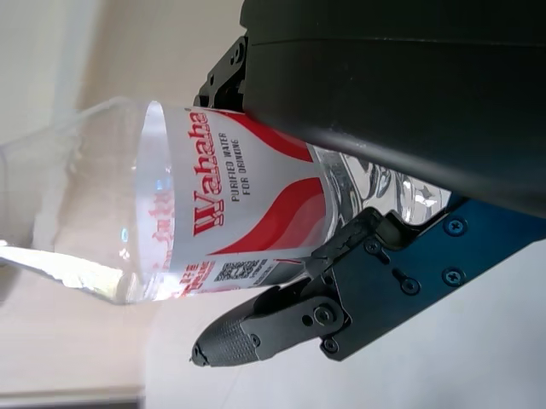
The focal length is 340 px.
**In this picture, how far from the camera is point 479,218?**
2.6 inches.

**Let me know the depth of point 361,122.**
2.4 inches.

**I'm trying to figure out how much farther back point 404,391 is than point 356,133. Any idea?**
7.1 inches.

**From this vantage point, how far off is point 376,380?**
10.4 inches.

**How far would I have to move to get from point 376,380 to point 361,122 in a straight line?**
10.5 inches.

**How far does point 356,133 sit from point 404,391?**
9.8 inches.

